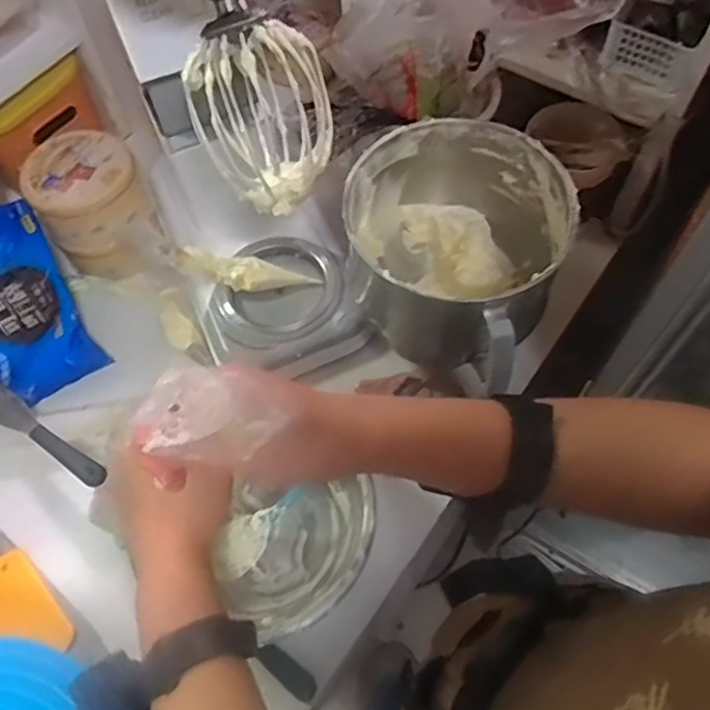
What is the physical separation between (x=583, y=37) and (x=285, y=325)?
19.27 inches

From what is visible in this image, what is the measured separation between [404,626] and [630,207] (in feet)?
3.248

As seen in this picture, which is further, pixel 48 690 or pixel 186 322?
pixel 186 322

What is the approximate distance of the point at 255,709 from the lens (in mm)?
362

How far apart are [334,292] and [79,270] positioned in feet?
1.169

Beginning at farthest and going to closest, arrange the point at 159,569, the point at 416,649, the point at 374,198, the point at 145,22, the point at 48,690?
the point at 416,649 → the point at 374,198 → the point at 145,22 → the point at 48,690 → the point at 159,569

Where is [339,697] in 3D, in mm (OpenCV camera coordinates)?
(-32, 717, 1342)

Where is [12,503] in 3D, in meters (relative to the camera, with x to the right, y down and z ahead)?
(-0.377, 0.164, 0.706)

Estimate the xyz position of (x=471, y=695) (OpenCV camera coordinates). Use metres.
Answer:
(0.082, 0.239, 0.449)

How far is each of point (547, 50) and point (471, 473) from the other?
0.618 metres

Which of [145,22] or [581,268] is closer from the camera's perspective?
[145,22]

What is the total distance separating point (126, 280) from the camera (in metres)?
0.846

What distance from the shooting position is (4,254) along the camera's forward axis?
78.1 centimetres

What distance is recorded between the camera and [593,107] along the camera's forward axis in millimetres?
767

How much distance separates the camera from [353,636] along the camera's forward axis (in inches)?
27.28

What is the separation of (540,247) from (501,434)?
46.6cm

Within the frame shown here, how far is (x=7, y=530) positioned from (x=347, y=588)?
39.2cm

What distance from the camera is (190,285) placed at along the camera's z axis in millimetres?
839

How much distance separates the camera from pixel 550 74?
2.524 ft

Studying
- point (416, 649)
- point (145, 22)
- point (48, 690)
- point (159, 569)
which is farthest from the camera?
point (416, 649)

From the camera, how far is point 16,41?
0.816m

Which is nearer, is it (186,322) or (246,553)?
(246,553)

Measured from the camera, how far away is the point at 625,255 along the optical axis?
81.9 centimetres
